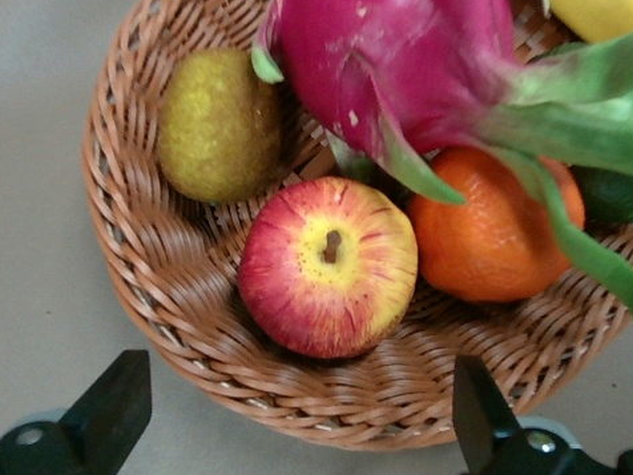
Question: Which side would I find the orange near <488, 249> on relative to my fingers, left or right? Tell me briefly.
Answer: Right!

Question: Along the gripper's axis, how far is the apple near <326, 276> ahead of the jaws? Tell me briefly.
Answer: About 0.029 m, forward only.

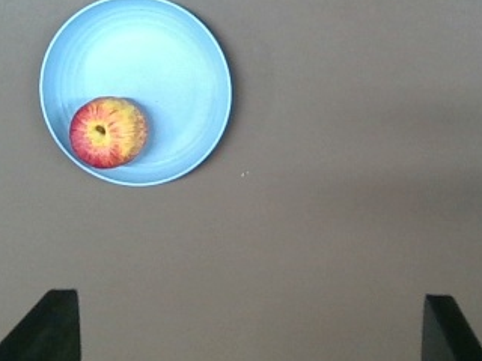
Question: Which side would I find the small red-and-yellow apple near <109, 127> on relative to my fingers, left or right? Tell me briefly.
Answer: Left!

Question: Along the gripper's axis, how far is the small red-and-yellow apple near <109, 127> ahead of the jaws? Tell me briefly.
Answer: About 0.410 m, forward only.

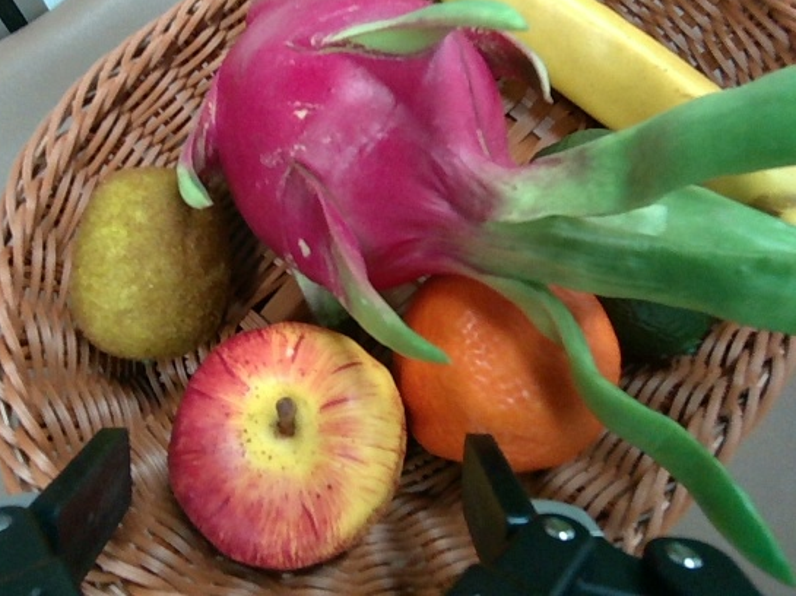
Question: Which side would I find the long yellow banana near <612, 69> on relative to my fingers, left or right? Tell me briefly.
Answer: Right!

Question: Along the gripper's axis, how far is the long yellow banana near <612, 69> ahead of the jaws? Tell me briefly.
Answer: About 0.081 m, forward only.

